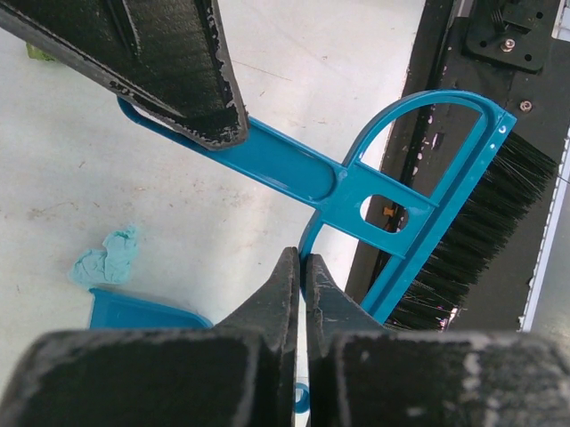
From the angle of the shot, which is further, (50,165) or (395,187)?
(50,165)

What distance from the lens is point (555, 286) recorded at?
30.1 centimetres

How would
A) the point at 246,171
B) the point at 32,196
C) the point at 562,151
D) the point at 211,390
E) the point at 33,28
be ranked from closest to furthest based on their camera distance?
the point at 211,390 < the point at 33,28 < the point at 246,171 < the point at 562,151 < the point at 32,196

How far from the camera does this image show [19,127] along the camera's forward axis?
34.1cm

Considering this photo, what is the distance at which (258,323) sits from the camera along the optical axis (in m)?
0.080

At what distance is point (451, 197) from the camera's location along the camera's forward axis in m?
0.140

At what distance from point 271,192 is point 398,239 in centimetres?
18.9

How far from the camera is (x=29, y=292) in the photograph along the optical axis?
0.328m

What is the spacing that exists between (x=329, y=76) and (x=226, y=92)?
24.5cm

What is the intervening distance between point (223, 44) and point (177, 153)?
0.785 feet

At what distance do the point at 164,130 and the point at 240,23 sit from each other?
0.265 metres

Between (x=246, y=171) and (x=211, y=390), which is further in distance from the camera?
(x=246, y=171)

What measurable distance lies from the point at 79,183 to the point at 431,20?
0.339 metres

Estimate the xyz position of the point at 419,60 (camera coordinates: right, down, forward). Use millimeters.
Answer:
(120, -136, 332)

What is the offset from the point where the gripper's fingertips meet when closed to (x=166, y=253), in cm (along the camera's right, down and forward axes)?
(-10.6, 1.5, 17.6)

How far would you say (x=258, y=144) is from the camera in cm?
13.0

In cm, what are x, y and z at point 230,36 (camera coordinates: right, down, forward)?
(-4.7, -15.5, 33.9)

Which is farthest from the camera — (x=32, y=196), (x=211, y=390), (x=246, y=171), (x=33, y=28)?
(x=32, y=196)

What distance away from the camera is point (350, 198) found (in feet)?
0.456

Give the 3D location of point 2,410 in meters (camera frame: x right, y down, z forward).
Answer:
(-0.023, 0.016, 0.032)

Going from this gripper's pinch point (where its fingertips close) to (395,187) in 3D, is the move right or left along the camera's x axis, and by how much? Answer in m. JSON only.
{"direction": "right", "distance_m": 0.033}

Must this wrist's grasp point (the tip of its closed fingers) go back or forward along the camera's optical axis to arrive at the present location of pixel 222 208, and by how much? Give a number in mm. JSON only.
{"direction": "forward", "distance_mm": 177}

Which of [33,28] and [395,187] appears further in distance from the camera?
[395,187]

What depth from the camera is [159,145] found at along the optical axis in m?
0.333

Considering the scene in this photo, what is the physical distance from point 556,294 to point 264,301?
31.3 cm

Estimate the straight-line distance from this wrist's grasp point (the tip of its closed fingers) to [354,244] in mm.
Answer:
177

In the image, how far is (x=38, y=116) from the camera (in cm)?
34.1
